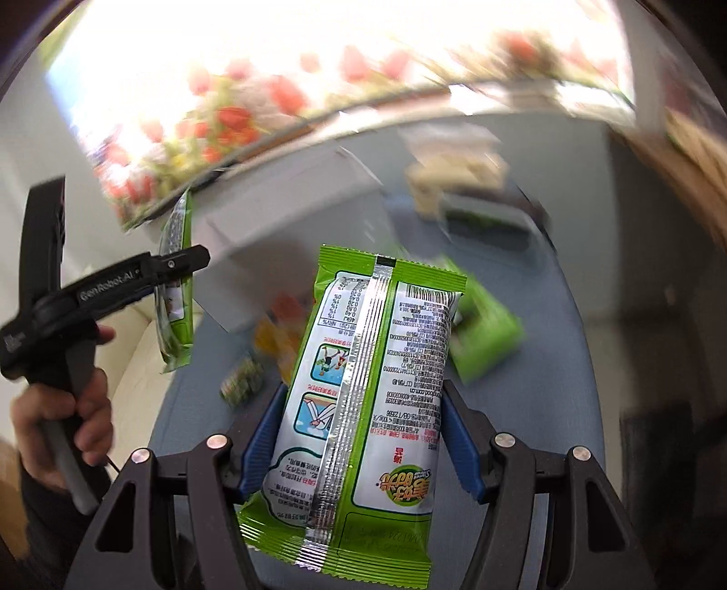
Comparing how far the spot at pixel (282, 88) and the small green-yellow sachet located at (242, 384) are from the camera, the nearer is the small green-yellow sachet located at (242, 384).
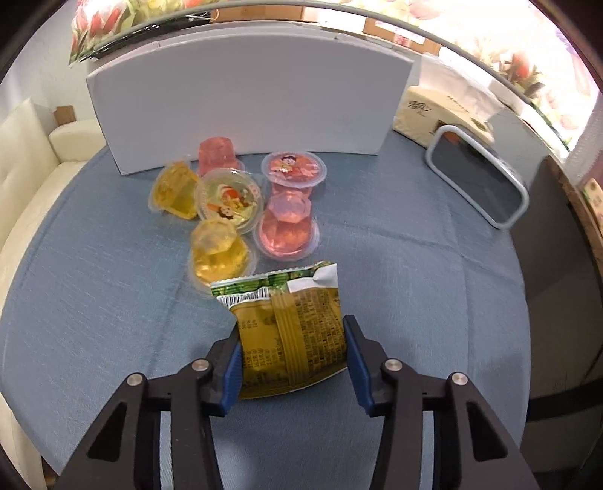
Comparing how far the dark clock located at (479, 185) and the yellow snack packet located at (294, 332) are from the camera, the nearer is the yellow snack packet.
